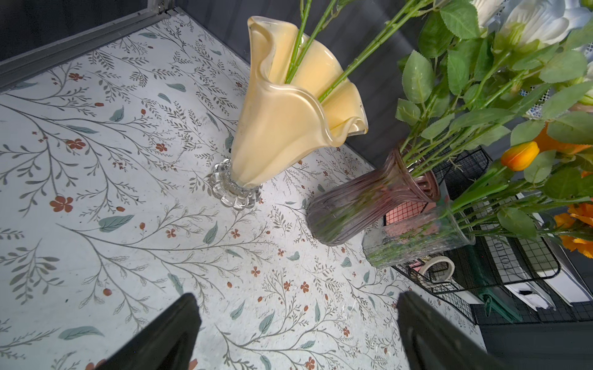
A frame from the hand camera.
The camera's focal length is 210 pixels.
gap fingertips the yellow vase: 6 inches
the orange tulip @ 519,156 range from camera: 13 inches
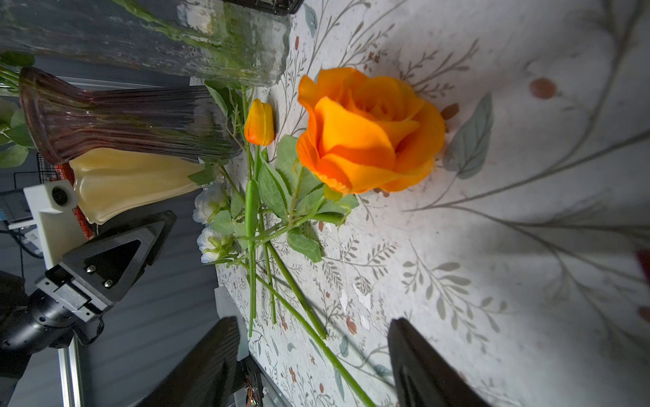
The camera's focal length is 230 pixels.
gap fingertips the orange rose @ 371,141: 3 inches
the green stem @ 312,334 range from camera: 9 inches
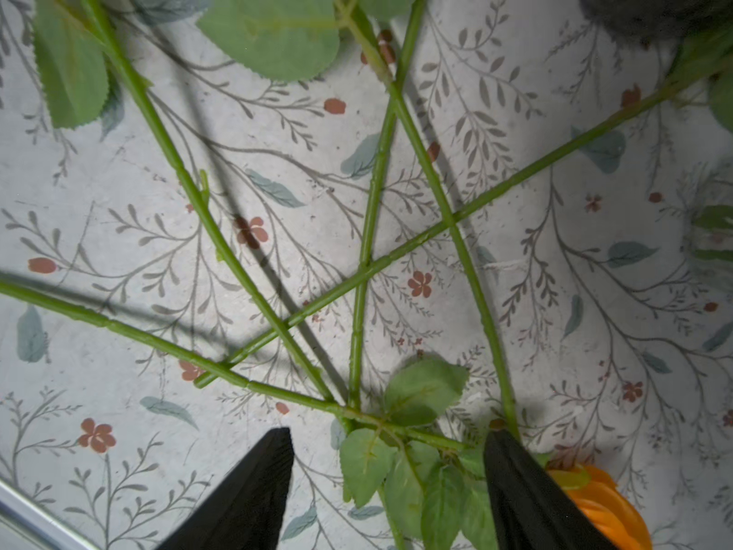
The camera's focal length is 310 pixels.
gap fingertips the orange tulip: 6 inches
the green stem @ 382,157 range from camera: 6 inches
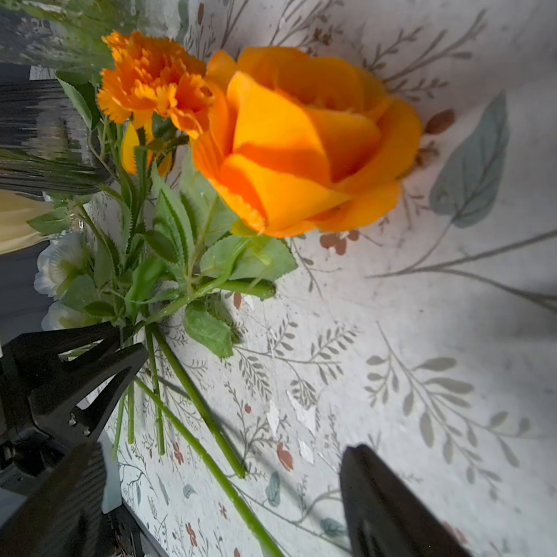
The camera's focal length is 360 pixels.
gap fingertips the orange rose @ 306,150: 3 inches
